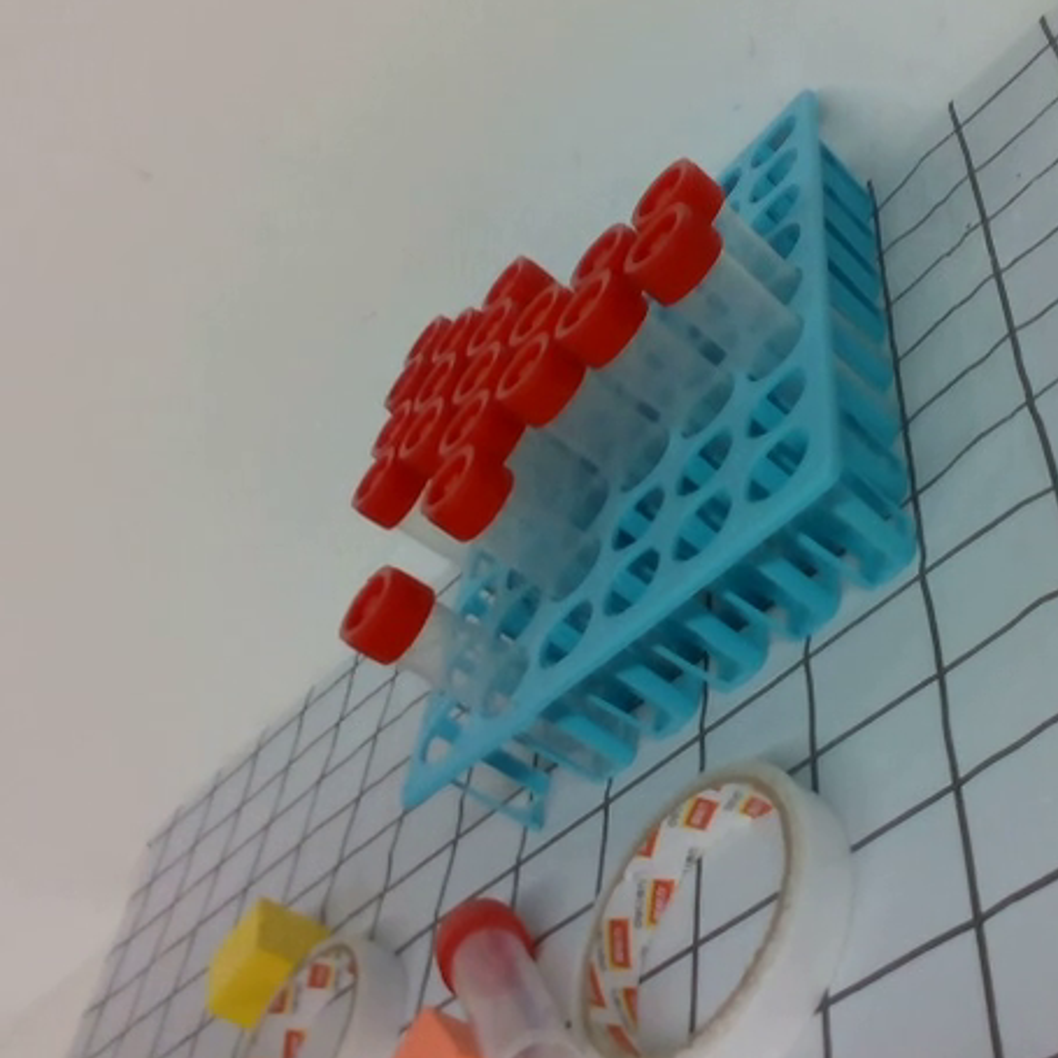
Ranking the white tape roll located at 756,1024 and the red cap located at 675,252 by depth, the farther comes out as the red cap.
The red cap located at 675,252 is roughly 2.6 centimeters across.
